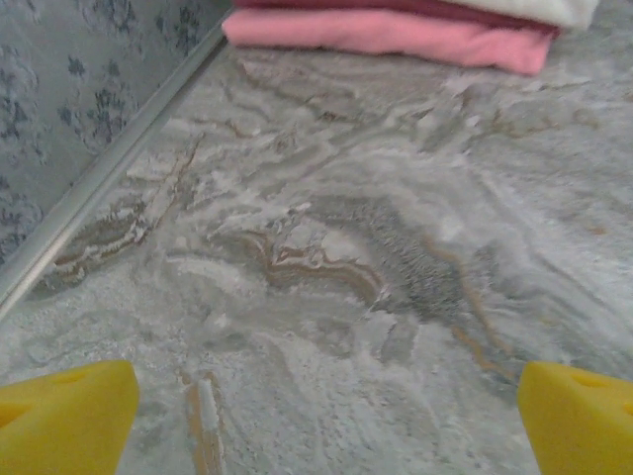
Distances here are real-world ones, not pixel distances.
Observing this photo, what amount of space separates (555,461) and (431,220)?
0.403ft

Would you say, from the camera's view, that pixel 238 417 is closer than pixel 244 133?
Yes

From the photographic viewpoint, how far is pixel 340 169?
0.694 ft

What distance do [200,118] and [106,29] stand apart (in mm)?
108

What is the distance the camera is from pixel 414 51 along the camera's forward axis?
0.247 metres

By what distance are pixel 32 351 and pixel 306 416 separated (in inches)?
5.00

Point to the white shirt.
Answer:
(539,9)

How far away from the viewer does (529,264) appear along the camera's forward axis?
17.3 cm

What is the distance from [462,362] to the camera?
0.154 m

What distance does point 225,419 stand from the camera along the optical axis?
151mm

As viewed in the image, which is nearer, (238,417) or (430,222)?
(238,417)

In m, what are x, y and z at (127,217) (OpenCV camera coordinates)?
(-0.104, -0.011, 0.207)

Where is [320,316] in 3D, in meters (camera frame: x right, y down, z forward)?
(0.000, 0.034, 0.169)

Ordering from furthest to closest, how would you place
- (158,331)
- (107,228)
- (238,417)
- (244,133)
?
(244,133)
(107,228)
(158,331)
(238,417)

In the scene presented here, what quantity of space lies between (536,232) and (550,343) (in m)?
0.054

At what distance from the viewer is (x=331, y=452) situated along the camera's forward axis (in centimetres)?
14.1

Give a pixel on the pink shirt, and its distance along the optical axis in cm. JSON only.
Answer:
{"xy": [396, 36], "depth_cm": 24.2}

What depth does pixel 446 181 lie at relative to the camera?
201 mm

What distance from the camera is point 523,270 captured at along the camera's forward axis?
0.172 m
